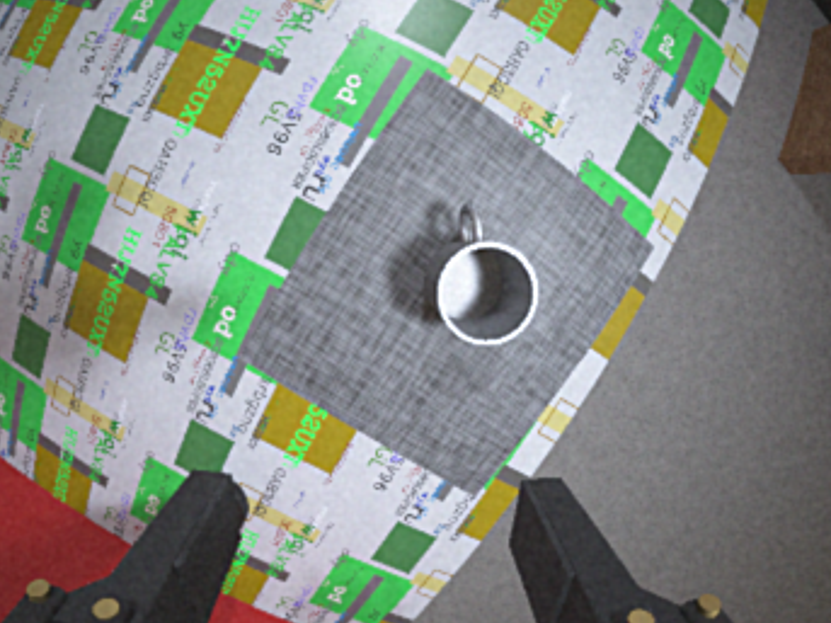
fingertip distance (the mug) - 395 millimeters
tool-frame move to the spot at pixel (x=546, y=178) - 178 millimeters to the right, 130 millimeters up, 387 millimeters forward
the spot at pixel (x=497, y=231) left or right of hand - Right
